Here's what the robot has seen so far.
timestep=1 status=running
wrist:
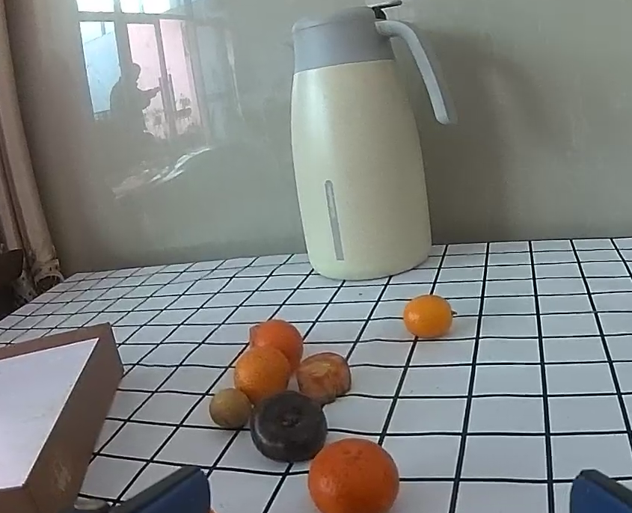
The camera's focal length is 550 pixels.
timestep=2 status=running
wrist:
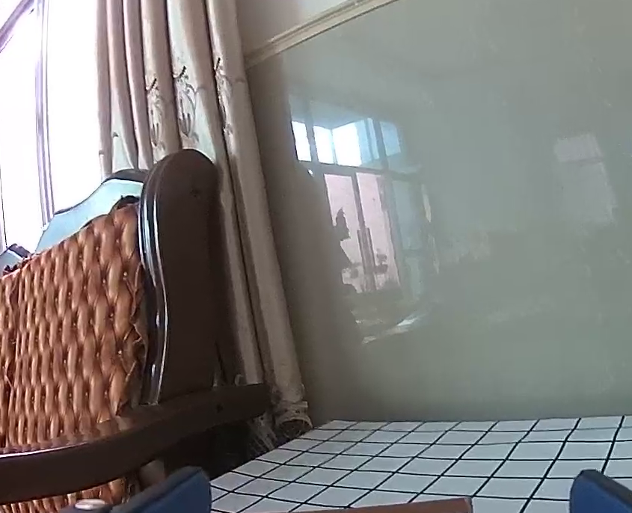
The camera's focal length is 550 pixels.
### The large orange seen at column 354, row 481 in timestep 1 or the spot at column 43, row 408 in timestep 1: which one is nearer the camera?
It looks like the large orange seen at column 354, row 481 in timestep 1 is nearer.

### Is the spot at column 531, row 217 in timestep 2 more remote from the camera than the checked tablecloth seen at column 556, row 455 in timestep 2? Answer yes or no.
yes

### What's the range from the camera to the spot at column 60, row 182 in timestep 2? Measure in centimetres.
The spot at column 60, row 182 in timestep 2 sits about 141.7 cm away.

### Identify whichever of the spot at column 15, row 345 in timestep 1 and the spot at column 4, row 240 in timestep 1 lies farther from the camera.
The spot at column 4, row 240 in timestep 1 is further.

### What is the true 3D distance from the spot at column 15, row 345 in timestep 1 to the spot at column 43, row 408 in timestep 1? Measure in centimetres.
The distance is about 6.4 cm.

